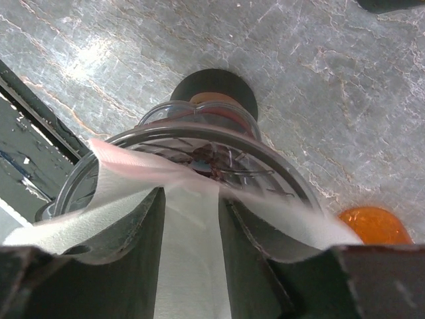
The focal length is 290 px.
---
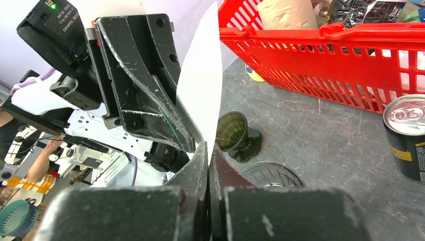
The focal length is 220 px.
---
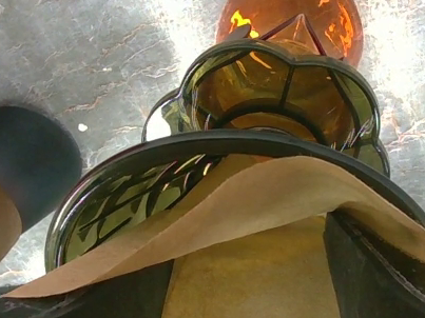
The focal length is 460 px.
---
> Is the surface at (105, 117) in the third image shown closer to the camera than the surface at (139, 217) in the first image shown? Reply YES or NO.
NO
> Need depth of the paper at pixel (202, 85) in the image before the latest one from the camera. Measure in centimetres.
13.6 cm
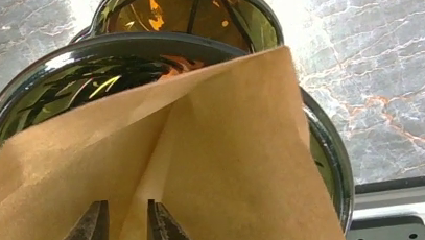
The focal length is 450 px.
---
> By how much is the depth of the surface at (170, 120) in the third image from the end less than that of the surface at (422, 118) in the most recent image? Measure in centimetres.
18.7 cm
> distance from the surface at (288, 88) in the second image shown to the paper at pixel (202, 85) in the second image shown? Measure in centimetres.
44.8 cm
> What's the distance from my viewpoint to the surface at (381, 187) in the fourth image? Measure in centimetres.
38.4 cm
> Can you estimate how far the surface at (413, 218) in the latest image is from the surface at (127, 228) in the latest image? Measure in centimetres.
32.9 cm
